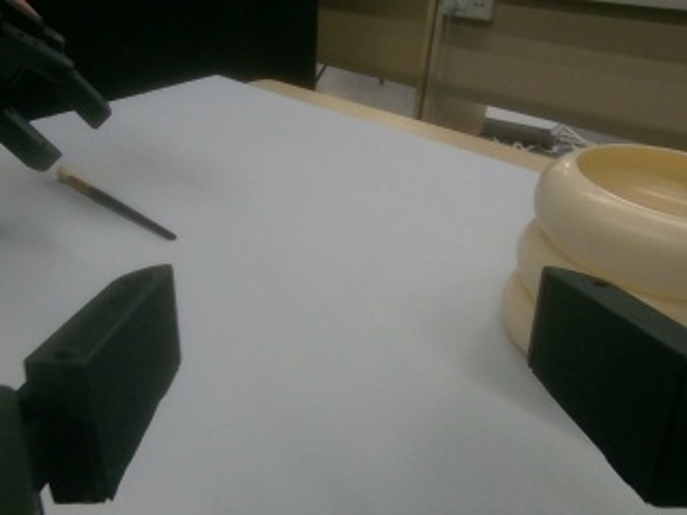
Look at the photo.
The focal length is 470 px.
sensor-to-pixel x=507, y=69 distance (centimetres): 145
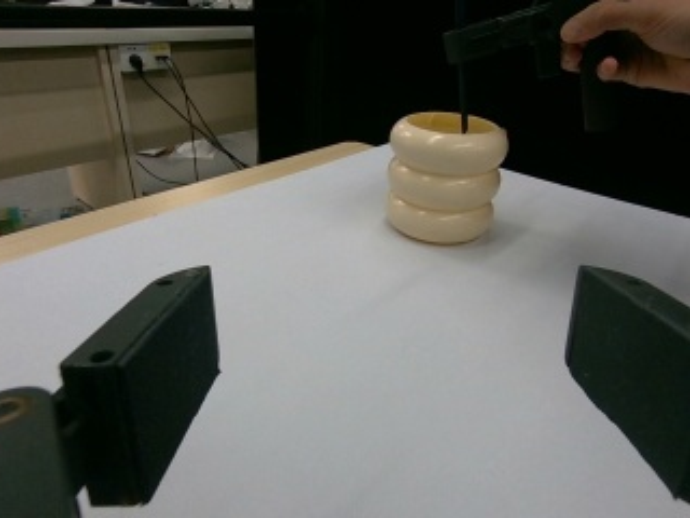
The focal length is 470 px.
sensor-to-pixel x=160, y=290 distance (centimetres): 9
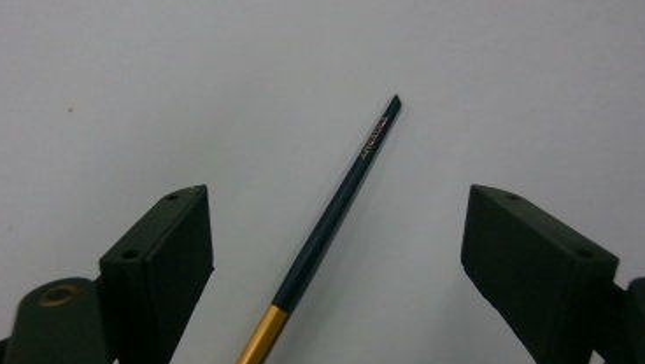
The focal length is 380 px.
sensor-to-pixel x=323, y=321 distance (centimetres): 15
